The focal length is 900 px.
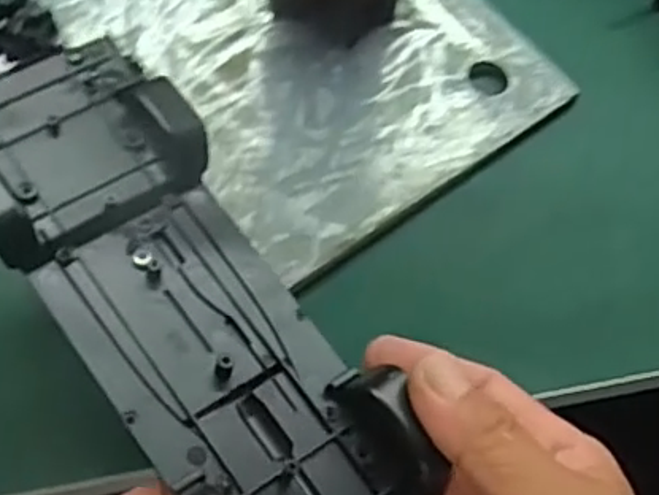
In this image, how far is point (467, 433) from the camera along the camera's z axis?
25.0 cm

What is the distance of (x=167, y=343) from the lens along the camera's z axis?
273mm

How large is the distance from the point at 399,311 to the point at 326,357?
0.290 ft

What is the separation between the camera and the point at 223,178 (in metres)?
0.367

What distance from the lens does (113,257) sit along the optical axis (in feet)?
0.931

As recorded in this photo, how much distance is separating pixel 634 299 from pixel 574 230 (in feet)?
0.117

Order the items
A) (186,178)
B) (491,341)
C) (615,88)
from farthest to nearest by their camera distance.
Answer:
(615,88)
(491,341)
(186,178)

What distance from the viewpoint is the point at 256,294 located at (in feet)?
0.946

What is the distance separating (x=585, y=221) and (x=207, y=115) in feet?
0.532

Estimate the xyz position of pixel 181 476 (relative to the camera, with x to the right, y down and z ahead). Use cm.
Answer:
(-4.2, 6.5, 25.1)

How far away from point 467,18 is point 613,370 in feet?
0.544

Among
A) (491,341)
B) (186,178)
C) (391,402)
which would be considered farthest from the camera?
(491,341)

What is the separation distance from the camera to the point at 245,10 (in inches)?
16.07

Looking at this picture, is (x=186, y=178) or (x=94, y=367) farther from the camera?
(x=186, y=178)

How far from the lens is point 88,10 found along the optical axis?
0.405 meters

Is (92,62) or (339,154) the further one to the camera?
(339,154)

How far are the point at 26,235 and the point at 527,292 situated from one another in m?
0.202

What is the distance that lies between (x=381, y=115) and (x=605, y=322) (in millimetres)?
125

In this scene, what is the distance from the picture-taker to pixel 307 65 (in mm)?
397

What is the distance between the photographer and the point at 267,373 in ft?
0.903

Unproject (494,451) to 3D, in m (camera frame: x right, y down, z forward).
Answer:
(0.045, 0.055, 0.246)

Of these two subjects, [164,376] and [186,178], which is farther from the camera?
[186,178]

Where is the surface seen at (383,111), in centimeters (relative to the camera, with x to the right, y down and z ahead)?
(2.3, -5.7, 38.8)
